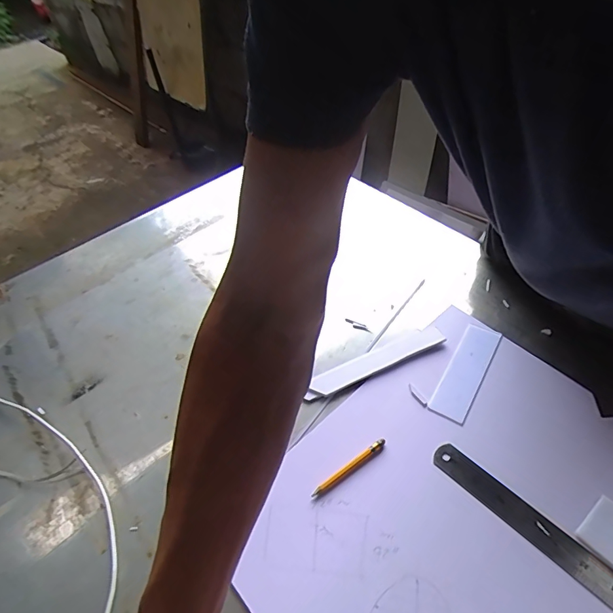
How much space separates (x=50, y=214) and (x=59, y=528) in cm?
220.3

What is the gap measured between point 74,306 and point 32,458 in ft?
0.75

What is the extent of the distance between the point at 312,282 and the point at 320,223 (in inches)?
1.50

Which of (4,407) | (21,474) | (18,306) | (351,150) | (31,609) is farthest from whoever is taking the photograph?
(18,306)

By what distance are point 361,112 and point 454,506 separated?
1.174 ft

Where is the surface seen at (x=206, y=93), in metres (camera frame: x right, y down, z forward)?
(-0.491, -1.045, 2.105)

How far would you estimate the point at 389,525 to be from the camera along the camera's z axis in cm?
40.0

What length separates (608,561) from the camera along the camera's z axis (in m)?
0.36

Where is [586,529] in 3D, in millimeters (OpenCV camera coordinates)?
(248, 198, 380)

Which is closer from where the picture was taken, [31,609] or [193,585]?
[193,585]

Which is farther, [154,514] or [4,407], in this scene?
[4,407]

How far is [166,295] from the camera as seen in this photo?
0.64 m

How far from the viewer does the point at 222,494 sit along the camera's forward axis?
26.5 centimetres

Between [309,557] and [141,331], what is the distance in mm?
365

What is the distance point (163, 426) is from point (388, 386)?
26.4cm

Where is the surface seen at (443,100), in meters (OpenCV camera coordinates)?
(0.082, -0.124, 0.258)

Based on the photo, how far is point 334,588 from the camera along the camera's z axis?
1.218 ft

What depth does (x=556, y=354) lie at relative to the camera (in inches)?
20.17

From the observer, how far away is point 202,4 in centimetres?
177.2

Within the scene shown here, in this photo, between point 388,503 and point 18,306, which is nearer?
point 388,503

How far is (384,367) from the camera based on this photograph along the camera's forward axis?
1.672 ft

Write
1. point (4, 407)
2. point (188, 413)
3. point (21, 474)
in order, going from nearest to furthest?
point (188, 413), point (21, 474), point (4, 407)

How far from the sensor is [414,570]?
0.37 meters
